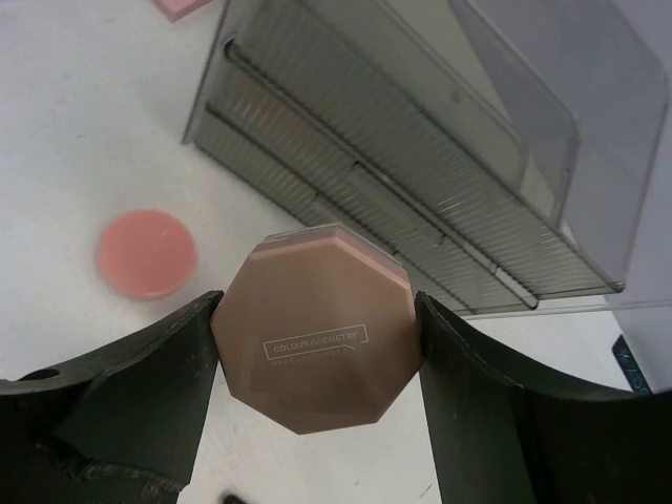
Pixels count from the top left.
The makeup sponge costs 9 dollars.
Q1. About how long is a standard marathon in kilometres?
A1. About 42 kilometres

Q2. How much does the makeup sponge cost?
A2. 9 dollars

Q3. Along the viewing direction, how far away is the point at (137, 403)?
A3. approximately 0.084 metres

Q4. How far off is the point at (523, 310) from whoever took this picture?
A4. approximately 0.266 metres

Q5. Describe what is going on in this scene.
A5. A black gripper is holding a brownish item with lettering on it above a white surface. Behind it is a grey rack with wire-like bars and clear panels, and a couple of pink items lie nearby.

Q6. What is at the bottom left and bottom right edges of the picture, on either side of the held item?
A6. Black gripper fingers

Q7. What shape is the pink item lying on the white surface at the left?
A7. It is round, like a flat disc.

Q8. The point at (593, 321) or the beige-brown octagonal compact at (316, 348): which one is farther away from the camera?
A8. the point at (593, 321)

